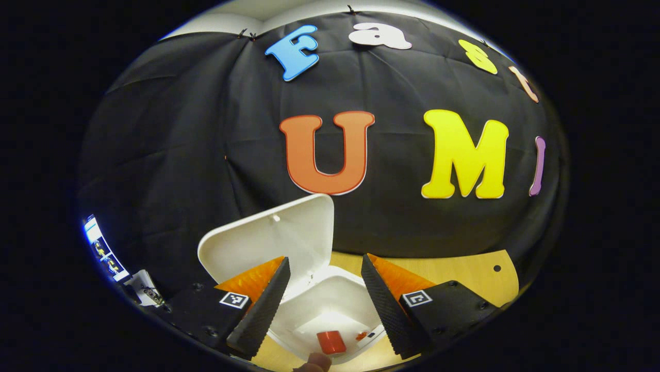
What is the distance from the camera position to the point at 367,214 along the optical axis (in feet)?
1.68

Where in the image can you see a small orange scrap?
(362,337)

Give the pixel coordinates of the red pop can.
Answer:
(331,342)

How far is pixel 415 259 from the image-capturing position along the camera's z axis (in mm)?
552

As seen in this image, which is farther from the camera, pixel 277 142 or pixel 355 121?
pixel 277 142

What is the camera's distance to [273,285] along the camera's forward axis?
9.0 centimetres

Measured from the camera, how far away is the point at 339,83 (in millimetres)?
423

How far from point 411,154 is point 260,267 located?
464mm

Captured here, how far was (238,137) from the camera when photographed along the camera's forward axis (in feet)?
1.83

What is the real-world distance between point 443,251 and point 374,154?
504 millimetres

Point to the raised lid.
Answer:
(268, 242)

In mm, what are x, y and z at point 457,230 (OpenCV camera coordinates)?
(452, 161, 435)

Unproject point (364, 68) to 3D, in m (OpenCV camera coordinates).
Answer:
(0.117, -0.442, 0.384)

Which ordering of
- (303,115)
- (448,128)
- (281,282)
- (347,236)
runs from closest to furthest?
(281,282)
(448,128)
(303,115)
(347,236)

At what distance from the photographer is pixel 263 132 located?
53.0 cm

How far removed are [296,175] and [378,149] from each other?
278 mm

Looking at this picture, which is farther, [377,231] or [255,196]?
[255,196]

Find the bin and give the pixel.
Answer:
[330, 302]

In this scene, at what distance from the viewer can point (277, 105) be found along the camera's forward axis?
49.3 cm

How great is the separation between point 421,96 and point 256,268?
0.56 m

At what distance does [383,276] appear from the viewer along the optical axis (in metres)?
0.10
